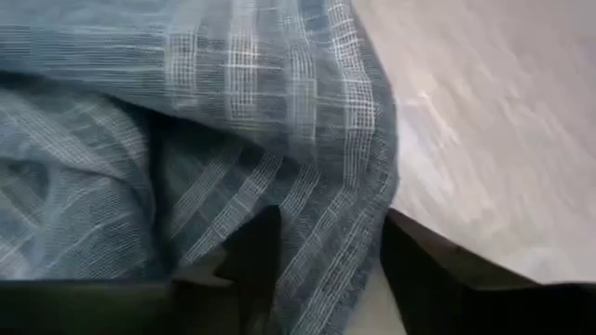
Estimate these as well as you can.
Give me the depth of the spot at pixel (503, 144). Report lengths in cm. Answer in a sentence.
The depth of the spot at pixel (503, 144) is 11.9 cm.
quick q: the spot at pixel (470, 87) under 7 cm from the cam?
No.
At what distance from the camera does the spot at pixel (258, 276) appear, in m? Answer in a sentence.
Seen from the camera, the spot at pixel (258, 276) lies at a depth of 0.086 m.
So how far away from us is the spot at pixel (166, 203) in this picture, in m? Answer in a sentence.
Along the camera's viewing axis, the spot at pixel (166, 203) is 0.120 m out.
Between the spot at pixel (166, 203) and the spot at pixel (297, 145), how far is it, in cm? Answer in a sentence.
The spot at pixel (166, 203) lies at a distance from the spot at pixel (297, 145) of about 6.0 cm.
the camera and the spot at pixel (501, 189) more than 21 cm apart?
No.
